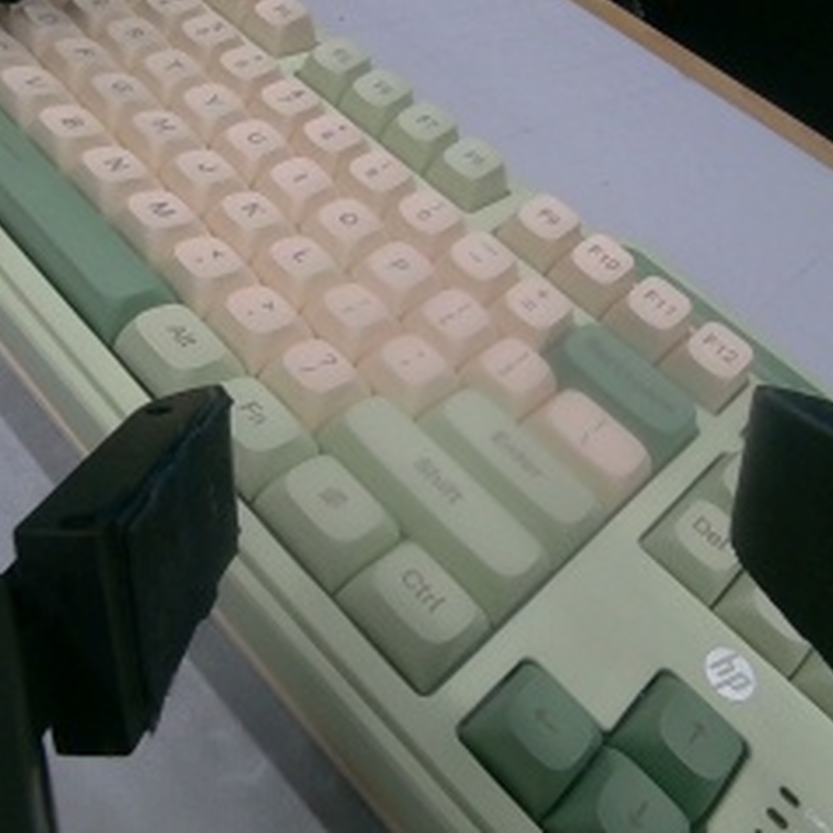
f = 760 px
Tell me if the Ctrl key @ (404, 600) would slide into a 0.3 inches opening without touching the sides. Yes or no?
No.
